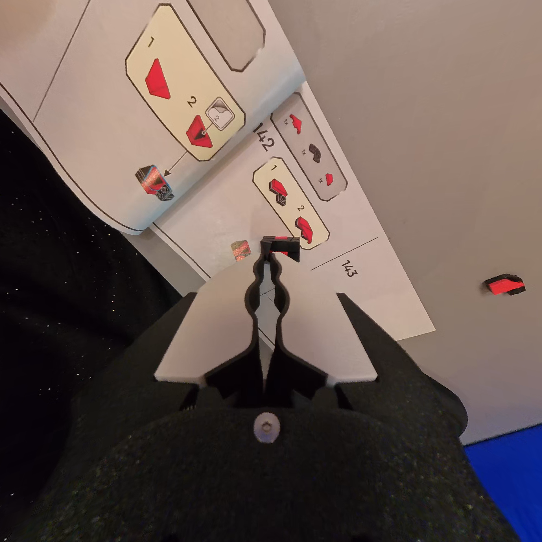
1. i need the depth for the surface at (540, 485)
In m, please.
0.189 m.
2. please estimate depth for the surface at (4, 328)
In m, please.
0.160 m.
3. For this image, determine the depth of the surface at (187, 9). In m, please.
0.082 m.
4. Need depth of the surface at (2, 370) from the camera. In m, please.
0.157 m.
